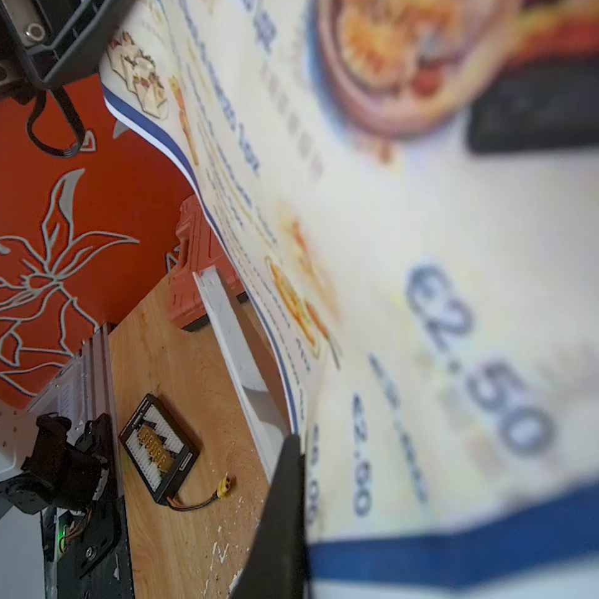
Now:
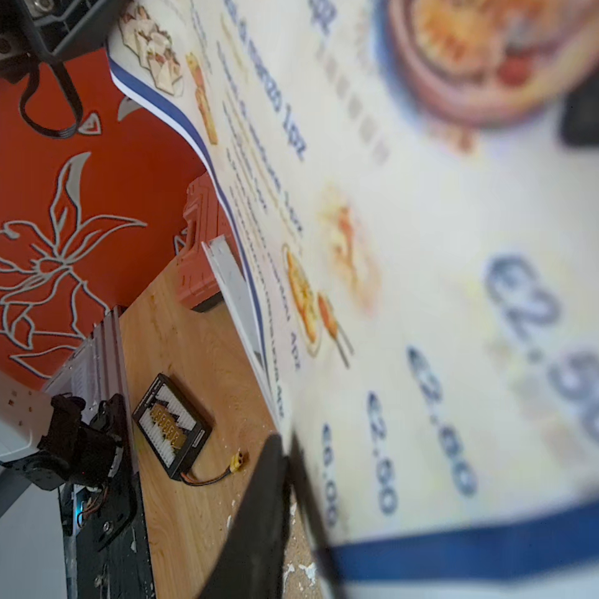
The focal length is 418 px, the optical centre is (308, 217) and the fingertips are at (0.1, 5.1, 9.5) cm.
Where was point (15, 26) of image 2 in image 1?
[10, 54]
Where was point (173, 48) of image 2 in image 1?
[157, 72]
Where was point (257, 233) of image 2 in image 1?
[240, 250]
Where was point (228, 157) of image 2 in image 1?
[208, 177]
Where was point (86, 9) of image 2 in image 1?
[73, 38]
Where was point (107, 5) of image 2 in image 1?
[93, 33]
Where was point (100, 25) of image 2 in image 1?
[89, 52]
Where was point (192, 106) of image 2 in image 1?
[176, 128]
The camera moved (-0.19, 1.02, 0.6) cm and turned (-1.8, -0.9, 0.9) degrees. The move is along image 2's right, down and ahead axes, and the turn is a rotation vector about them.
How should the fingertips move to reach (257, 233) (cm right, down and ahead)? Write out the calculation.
Match in image 1: (240, 250)
Lens distortion: small, but non-square pixels can throw off triangulation
Estimated depth ~ 12.6 cm
Right of the camera = (x - centre x) * depth / focal length = (257 - 308) * 12.6 / 418 = -1.5 cm
Down from the camera = (y - centre y) * depth / focal length = (233 - 217) * 12.6 / 418 = 0.5 cm
Offset = (right, down, depth) - fingertips = (-1.5, 0.5, 12.6) - (0.1, 5.1, 9.5) = (-1.6, -4.6, 3.1) cm
Between the fingers? no
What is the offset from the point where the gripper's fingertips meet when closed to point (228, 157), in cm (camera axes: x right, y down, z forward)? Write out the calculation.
Match in image 1: (208, 177)
Lens distortion: small, but non-square pixels can throw off triangulation
Estimated depth ~ 15.1 cm
Right of the camera ~ -2.9 cm
Down from the camera ~ -2.0 cm
Offset = (right, down, depth) - fingertips = (-2.9, -2.0, 15.1) - (0.1, 5.1, 9.5) = (-3.0, -7.1, 5.6) cm
Between the fingers? no
